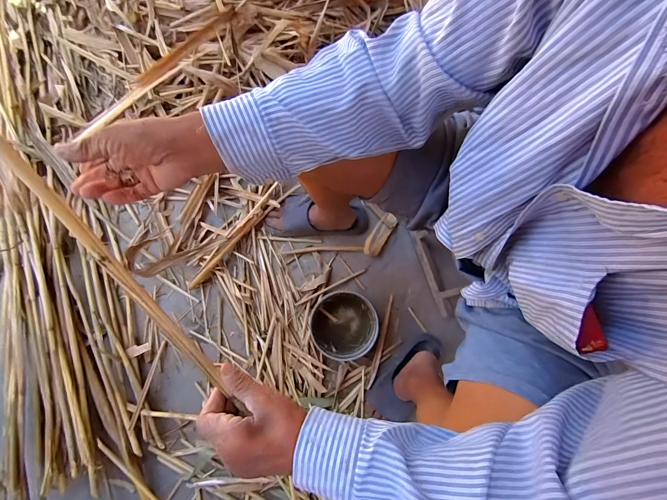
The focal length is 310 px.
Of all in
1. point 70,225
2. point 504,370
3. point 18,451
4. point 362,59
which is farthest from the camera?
point 18,451

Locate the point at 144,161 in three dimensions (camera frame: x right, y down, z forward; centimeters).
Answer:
(-19.0, -9.0, 31.5)

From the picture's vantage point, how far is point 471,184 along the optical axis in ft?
0.993

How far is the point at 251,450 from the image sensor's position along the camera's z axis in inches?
11.00

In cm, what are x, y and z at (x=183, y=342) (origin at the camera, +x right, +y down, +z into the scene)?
(-14.8, 9.1, 30.9)

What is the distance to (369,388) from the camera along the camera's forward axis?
2.561 feet

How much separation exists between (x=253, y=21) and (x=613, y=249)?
2.930 ft

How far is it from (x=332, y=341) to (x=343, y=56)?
0.626m

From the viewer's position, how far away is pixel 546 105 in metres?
0.224

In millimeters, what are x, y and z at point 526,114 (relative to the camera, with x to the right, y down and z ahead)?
(147, -103, 237)

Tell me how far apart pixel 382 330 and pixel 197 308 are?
483mm

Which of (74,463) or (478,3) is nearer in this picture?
(478,3)

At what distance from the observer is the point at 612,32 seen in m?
0.183

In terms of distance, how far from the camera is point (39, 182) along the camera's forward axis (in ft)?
0.864

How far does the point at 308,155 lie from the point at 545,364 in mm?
380

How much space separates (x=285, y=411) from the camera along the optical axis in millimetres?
306

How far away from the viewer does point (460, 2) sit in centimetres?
23.8

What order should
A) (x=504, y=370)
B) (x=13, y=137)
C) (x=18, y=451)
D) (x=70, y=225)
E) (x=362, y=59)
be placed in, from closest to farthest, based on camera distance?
1. (x=70, y=225)
2. (x=362, y=59)
3. (x=504, y=370)
4. (x=18, y=451)
5. (x=13, y=137)

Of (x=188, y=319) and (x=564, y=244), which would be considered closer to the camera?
(x=564, y=244)

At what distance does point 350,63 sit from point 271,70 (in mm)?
576

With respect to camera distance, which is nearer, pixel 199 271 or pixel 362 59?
pixel 362 59

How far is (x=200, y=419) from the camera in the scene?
0.298 meters

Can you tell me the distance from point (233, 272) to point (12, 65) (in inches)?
34.27
